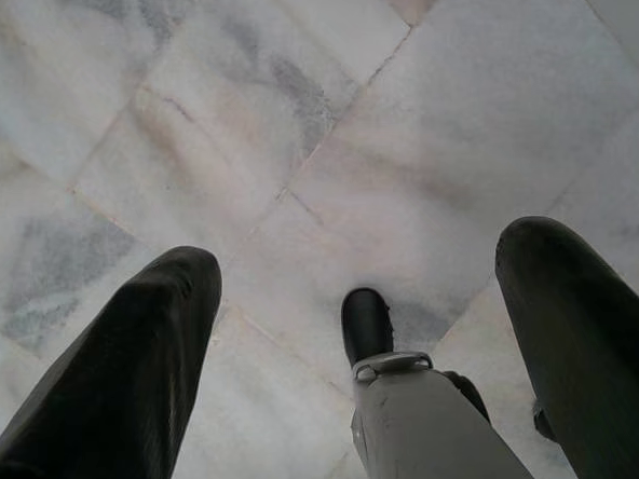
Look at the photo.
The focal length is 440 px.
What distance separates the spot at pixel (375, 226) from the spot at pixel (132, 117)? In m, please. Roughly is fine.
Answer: Estimated: 0.41 m.
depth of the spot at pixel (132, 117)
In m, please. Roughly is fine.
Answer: 0.67 m from the camera.
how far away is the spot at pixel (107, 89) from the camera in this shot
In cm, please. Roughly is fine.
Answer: Looks like 67 cm.
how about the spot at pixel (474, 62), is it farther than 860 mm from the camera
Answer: No.
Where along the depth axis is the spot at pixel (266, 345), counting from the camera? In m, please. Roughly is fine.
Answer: It's about 0.66 m away.
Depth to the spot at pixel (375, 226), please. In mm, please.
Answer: Around 642 mm.
